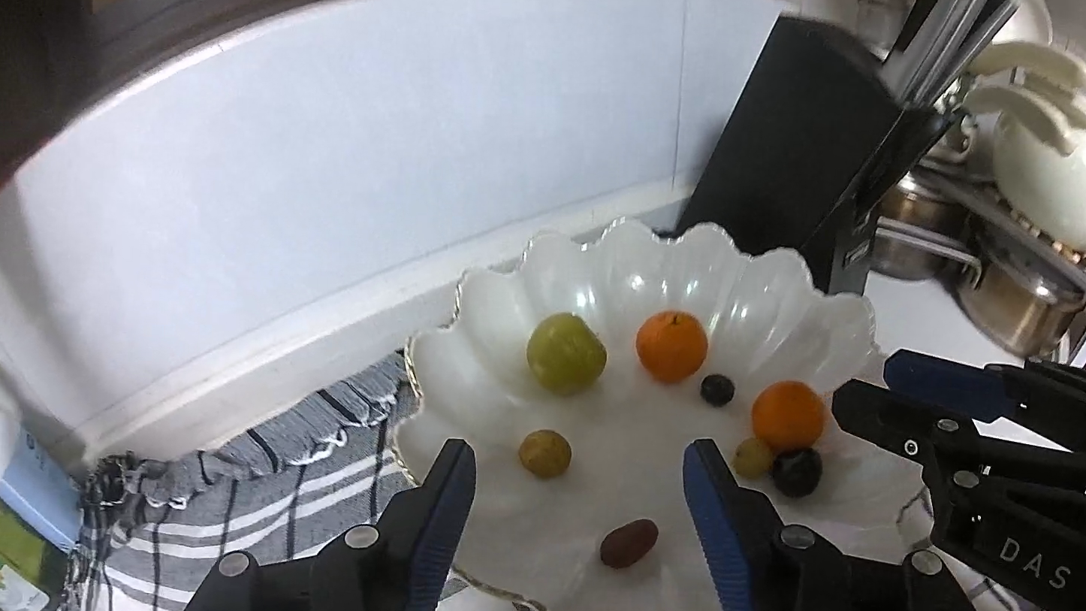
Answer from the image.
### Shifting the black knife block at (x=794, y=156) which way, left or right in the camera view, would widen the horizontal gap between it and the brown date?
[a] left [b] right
[b]

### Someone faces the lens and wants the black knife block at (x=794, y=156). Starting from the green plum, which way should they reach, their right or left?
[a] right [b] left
[b]

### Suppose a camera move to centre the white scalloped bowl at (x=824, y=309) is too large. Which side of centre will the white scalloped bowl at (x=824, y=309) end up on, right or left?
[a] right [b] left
[b]

